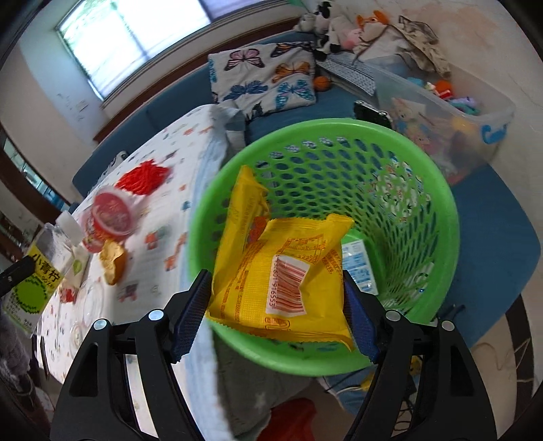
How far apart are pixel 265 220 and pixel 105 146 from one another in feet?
5.52

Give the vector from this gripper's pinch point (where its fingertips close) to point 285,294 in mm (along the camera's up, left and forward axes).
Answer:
(1, -4, -37)

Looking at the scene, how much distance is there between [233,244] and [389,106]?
682 mm

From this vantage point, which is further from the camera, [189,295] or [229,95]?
[229,95]

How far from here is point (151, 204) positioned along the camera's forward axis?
0.31 meters

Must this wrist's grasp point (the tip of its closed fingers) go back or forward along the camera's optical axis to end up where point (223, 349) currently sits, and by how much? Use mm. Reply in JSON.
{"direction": "forward", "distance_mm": 23}

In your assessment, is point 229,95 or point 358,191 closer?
point 358,191

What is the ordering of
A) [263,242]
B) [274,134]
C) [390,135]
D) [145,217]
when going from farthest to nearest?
[145,217] > [274,134] > [390,135] > [263,242]

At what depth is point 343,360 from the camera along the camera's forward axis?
0.370 ft

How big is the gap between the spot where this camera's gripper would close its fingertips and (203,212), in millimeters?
136

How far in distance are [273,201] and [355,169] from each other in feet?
0.43

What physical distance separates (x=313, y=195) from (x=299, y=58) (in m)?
0.99

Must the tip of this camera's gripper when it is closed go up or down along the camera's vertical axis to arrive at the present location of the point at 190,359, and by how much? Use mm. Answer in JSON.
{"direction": "down", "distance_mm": 89}

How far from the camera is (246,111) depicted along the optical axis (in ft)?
3.18

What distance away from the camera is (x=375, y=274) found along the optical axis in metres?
0.33

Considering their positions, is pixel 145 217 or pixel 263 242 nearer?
pixel 263 242

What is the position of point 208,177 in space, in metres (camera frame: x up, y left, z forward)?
(0.059, 0.091, 0.284)

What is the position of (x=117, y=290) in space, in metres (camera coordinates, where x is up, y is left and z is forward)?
(-0.104, 0.227, 0.229)

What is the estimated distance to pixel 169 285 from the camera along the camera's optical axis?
0.650 ft

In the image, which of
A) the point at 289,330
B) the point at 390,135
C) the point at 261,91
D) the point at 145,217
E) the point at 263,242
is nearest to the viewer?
the point at 289,330

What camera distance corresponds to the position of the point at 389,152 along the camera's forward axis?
208 millimetres

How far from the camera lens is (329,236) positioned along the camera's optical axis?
11.9cm

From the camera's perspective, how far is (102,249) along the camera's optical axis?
25.3cm

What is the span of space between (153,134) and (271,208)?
4.175 feet

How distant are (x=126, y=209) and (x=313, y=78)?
1083mm

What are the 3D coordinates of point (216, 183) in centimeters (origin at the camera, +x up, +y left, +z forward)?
(4.3, 6.9, 24.7)

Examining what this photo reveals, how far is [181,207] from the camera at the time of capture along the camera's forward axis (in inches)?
10.31
